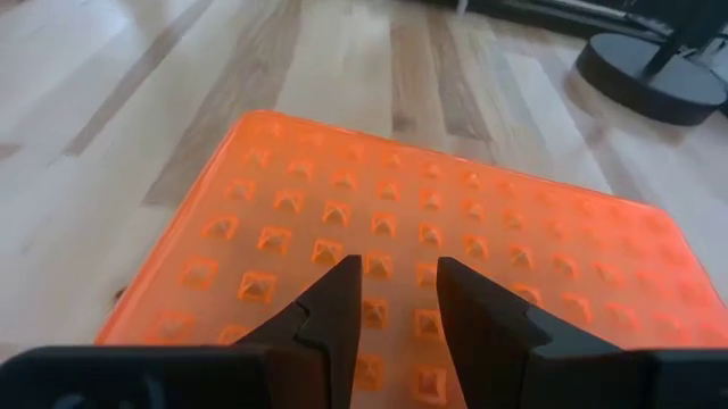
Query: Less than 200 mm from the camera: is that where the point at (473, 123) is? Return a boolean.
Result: False
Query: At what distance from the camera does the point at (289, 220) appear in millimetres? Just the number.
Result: 122
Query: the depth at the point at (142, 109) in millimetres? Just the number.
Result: 237
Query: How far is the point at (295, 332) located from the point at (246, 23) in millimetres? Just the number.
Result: 353
